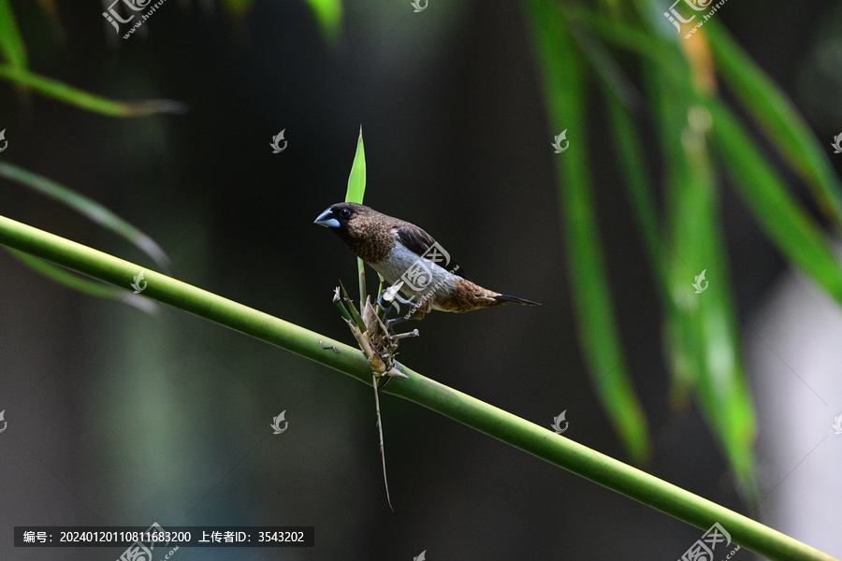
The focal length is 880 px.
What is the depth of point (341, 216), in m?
0.363
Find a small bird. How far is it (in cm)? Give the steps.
Position in the image: (409, 261)
Edge pixels: (325, 210), (536, 304)
Size in the image = √((536 − 325)² + (304 − 210)²) = 231 px
True size ≈ 9.7 cm
Distance = focal length × true size ÷ size in the image = 880 × 9.7 ÷ 231 = 37.0 cm
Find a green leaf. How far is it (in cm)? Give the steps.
Position in the image: (686, 262)
Edge pixels: (660, 67), (742, 490)
Size in the image = √((742 − 660)² + (490 − 67)²) = 431 px
True size ≈ 22.3 cm
Distance = focal length × true size ÷ size in the image = 880 × 22.3 ÷ 431 = 45.5 cm
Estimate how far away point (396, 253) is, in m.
0.370
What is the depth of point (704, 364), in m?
0.448
